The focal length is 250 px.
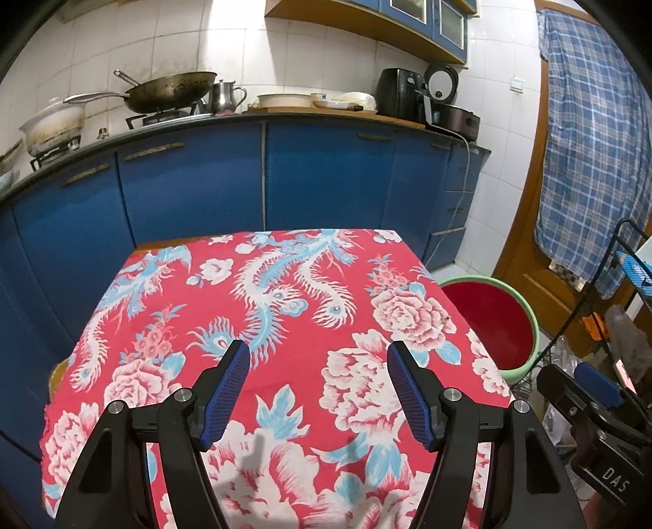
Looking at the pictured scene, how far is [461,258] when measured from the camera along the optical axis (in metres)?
1.455

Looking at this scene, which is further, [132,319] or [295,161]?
[295,161]

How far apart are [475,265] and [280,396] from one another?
155.3cm

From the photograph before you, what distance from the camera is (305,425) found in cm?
20.2

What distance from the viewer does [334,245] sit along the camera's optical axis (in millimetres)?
465

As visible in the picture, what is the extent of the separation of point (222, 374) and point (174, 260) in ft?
1.304

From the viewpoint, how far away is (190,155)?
492 mm

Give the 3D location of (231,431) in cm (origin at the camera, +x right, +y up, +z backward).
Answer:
(-8.1, -14.1, -18.9)

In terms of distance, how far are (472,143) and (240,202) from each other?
4.072 feet

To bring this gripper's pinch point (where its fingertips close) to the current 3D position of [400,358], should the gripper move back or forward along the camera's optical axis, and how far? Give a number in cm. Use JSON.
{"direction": "back", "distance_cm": 3.1}

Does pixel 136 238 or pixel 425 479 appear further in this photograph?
pixel 136 238

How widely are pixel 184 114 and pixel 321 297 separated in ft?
2.488

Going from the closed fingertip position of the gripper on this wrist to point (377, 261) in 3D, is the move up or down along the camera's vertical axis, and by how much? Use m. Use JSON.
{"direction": "up", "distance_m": 0.064}

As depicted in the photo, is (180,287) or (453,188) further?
(453,188)

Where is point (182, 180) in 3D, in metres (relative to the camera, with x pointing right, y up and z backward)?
(-0.339, 0.240, -0.517)

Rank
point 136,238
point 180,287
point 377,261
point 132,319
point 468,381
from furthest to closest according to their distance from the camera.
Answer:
point 136,238
point 377,261
point 180,287
point 132,319
point 468,381

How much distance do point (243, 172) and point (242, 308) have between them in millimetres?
426

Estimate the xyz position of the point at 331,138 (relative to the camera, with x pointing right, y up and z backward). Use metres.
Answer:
(0.031, 0.407, -0.653)

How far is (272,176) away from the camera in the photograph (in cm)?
63.9

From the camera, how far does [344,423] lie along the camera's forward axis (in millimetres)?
205

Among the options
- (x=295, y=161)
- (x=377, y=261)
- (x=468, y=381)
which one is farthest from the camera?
(x=295, y=161)

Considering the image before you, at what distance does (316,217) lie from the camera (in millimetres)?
793

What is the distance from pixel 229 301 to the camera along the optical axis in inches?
12.99

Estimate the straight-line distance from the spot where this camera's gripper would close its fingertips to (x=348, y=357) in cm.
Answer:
15.1

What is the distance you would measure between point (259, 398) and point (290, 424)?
0.134 feet

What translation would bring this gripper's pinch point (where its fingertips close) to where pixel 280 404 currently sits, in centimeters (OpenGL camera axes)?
(-3.8, -8.6, -8.8)

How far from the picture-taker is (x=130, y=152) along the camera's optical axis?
40.2 cm
